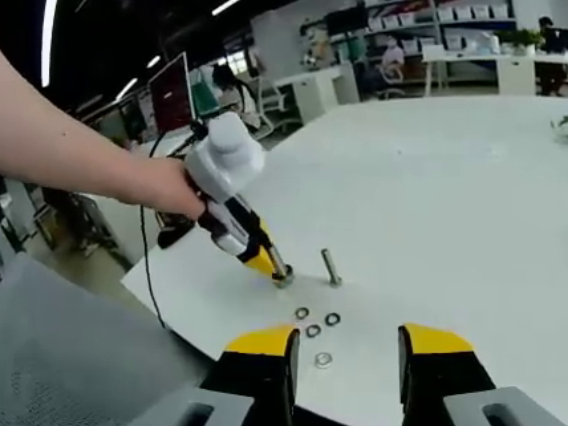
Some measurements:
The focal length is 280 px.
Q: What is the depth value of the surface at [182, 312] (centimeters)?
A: That's 42.8 cm.
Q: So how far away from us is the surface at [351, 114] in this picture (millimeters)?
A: It's about 1081 mm away.
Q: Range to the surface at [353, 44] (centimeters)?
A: Maybe 377.4 cm.
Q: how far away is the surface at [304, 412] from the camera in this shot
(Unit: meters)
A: 0.237 m from the camera.
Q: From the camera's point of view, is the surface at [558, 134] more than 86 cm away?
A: no
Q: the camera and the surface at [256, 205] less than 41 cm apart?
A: no
